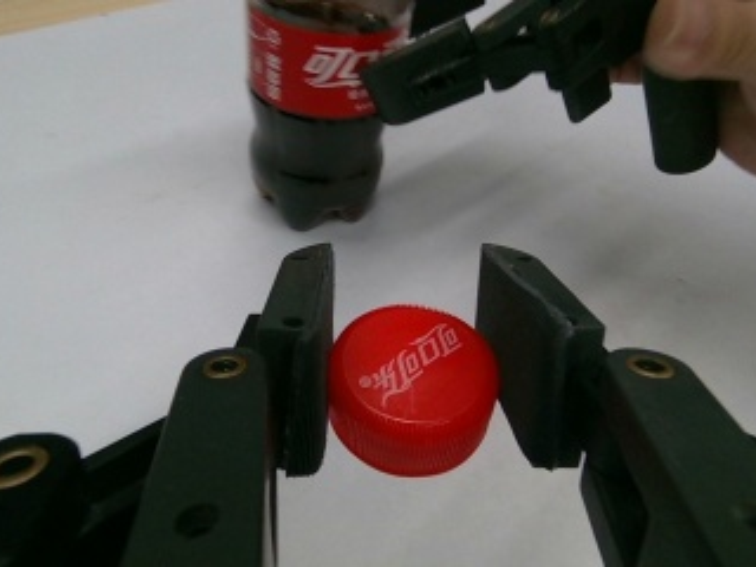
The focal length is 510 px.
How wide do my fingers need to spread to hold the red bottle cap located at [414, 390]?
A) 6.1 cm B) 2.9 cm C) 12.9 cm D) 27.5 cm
B

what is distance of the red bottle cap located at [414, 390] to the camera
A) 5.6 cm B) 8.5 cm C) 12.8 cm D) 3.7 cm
B

